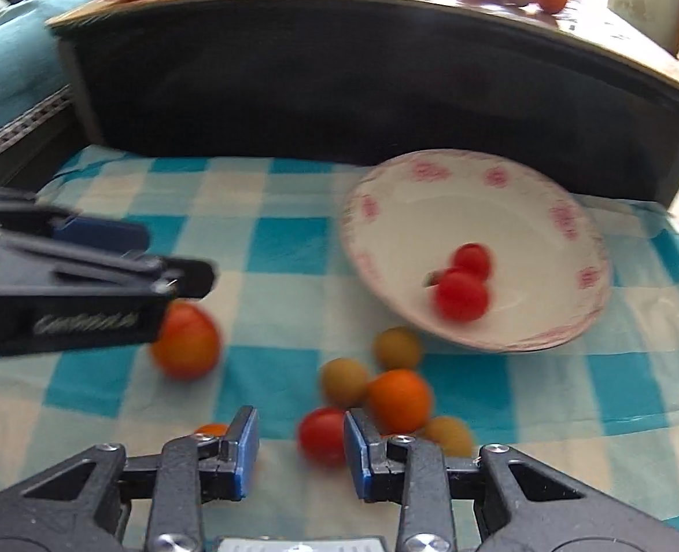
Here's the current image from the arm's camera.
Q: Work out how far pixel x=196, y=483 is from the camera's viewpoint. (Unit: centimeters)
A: About 7.1 cm.
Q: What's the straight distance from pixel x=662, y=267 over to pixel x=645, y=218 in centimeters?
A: Around 5.7 cm.
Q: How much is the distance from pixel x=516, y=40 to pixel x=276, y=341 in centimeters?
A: It's about 27.2 cm.
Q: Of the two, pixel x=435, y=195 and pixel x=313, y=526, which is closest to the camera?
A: Pixel x=313, y=526.
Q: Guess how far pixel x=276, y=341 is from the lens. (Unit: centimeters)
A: It's 25.0 cm away.
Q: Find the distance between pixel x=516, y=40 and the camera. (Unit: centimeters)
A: 26.4 cm or so.
